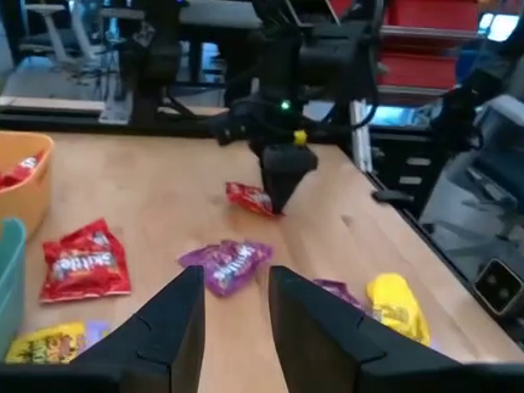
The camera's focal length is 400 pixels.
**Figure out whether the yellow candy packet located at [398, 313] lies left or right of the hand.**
Confirmed: right.

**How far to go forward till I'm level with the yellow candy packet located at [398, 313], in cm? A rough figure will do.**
20 cm forward.

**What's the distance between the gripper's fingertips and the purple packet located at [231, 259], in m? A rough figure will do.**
Around 0.31 m, I'd say.

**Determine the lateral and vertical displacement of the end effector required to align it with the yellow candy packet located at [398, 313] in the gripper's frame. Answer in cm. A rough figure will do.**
It's 16 cm right and 15 cm down.

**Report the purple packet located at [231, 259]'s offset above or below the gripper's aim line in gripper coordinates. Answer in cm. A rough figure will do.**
Go 13 cm down.

